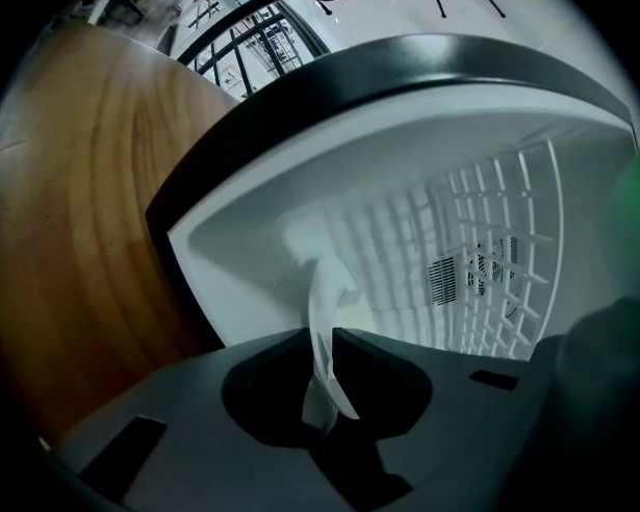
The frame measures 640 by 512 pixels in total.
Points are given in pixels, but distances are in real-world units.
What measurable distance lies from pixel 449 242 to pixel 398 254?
91 mm

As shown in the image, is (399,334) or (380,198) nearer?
(380,198)

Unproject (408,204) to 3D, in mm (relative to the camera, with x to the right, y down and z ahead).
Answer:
(134, -78, 213)

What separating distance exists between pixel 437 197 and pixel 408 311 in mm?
210

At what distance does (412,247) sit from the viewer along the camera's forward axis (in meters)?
0.232

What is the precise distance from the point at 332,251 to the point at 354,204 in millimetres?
83

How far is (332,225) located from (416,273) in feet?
0.545

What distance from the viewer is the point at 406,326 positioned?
278 millimetres

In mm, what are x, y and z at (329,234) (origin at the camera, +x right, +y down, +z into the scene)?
(15, -35, 252)

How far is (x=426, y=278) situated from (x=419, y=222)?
10.0 cm

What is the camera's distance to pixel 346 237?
0.821 feet

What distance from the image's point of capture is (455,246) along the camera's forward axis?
0.213m

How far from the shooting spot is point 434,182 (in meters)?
0.190

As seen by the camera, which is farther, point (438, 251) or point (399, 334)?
point (399, 334)

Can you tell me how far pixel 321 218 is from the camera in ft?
0.793

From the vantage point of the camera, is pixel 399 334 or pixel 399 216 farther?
pixel 399 334

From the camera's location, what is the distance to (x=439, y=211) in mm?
204

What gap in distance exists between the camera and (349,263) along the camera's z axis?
0.862ft

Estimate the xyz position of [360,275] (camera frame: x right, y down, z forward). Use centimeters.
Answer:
(7.0, 3.3, 26.5)

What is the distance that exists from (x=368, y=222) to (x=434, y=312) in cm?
22.1

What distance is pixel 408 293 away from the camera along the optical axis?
0.258 m
